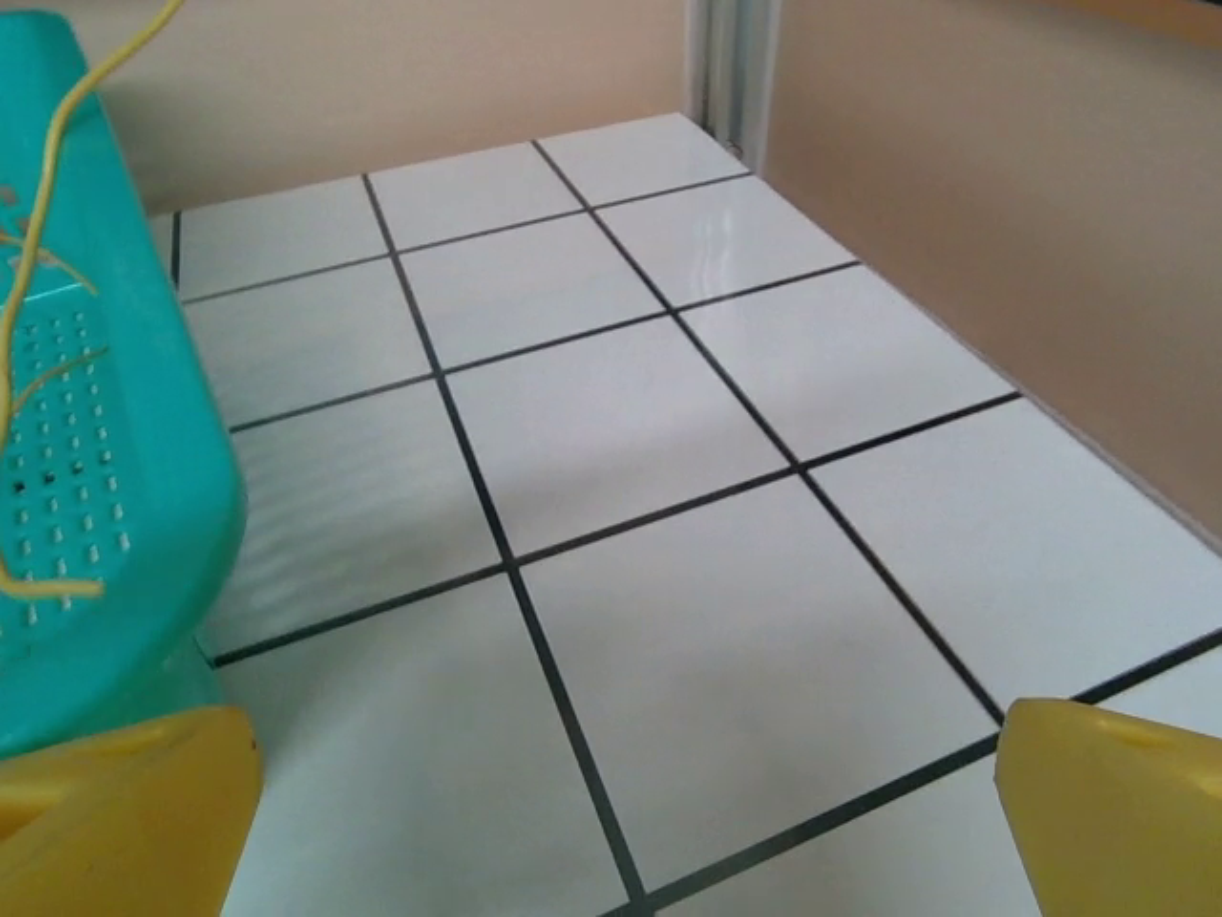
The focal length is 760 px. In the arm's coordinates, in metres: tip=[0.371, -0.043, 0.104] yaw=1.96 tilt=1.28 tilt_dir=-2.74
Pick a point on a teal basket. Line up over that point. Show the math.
Teal basket: at (115, 497)
Going straight down, the gripper lands: below the image
Error right in the image ≈ -0.172 m
Error up in the image ≈ 0.131 m
Image right, in the arm's axes = (cos(yaw), sin(yaw)) = (cos(1.96), sin(1.96)) = (-0.379, 0.925)
Image up, in the arm's axes = (-sin(yaw), cos(yaw)) = (-0.925, -0.379)
Move = error right × image right + error up × image up = -0.172 × (-0.379, 0.925) + 0.131 × (-0.925, -0.379) = (-0.056, -0.209) m
Goal = tip + move = (0.371, -0.043) + (-0.056, -0.209) = (0.315, -0.252) m
Length of the move = √((-0.056)² + (-0.209)²) = 0.216 m
Lined up before the move (within 0.02 m)? 0.216 ≥ 0.02, so no
